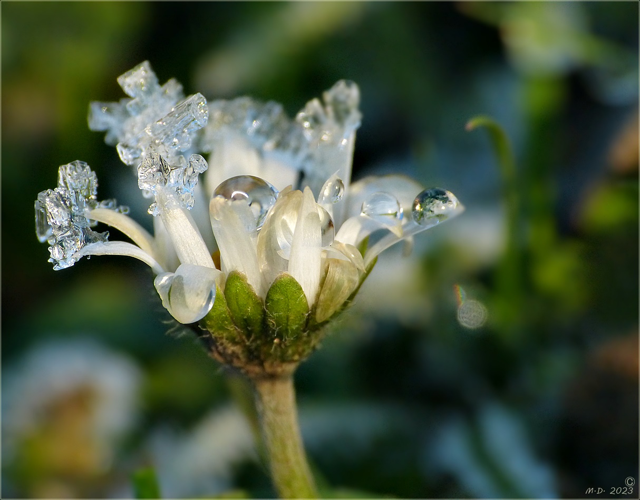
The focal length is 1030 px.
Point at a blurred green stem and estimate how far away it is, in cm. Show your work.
Pixel: (514, 216)
Edges: (495, 120), (517, 320)
Size in pixels = √((517 − 495)² + (320 − 120)²) = 201 px
True size ≈ 1.2 cm
Distance = focal length × true size / size in pixels = 1030 × 1.2 / 201 = 6.1 cm
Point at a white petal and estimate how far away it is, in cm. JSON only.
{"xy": [307, 247], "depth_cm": 4.1}
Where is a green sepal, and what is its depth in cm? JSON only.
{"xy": [286, 307], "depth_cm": 4.1}
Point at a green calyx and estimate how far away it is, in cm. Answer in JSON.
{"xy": [275, 320], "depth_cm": 4.2}
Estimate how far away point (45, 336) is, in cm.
7.4
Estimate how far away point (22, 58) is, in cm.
8.2
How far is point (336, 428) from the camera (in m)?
0.063
